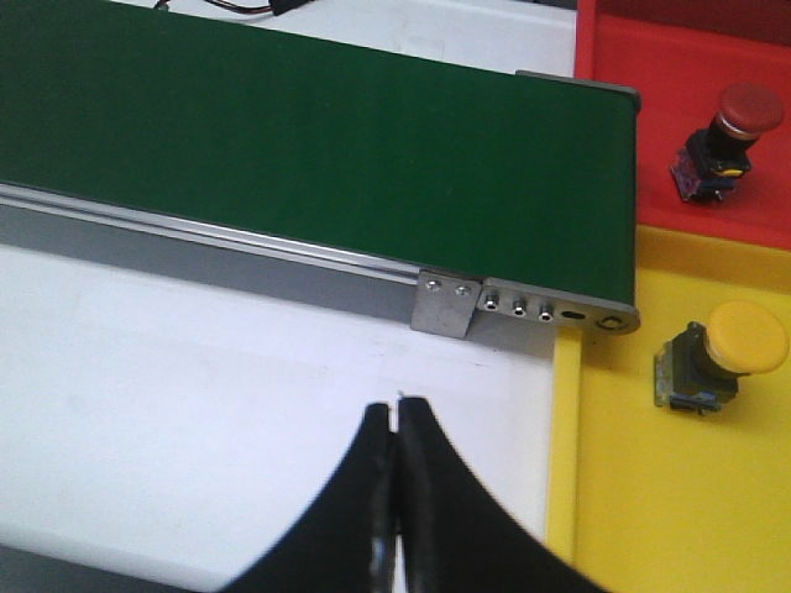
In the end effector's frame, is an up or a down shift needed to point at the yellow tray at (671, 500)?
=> In the tool frame, pointing straight at the yellow tray at (671, 500) requires the gripper to move down.
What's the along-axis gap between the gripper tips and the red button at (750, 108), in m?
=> Estimated 0.283 m.
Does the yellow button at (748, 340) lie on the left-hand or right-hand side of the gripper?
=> From what I can see, right.
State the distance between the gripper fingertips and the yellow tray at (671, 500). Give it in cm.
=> About 27.0 cm straight-line.
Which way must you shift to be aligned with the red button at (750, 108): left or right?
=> The red button at (750, 108)? right.
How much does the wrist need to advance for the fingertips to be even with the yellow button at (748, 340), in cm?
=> It's 16.8 cm.
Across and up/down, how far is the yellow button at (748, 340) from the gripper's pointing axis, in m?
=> The gripper should go 0.166 m right and 0.058 m down.
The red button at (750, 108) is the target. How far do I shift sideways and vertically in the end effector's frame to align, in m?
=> To center the red button at (750, 108) on the tool axis, the gripper moves 0.209 m right and 0.040 m up.
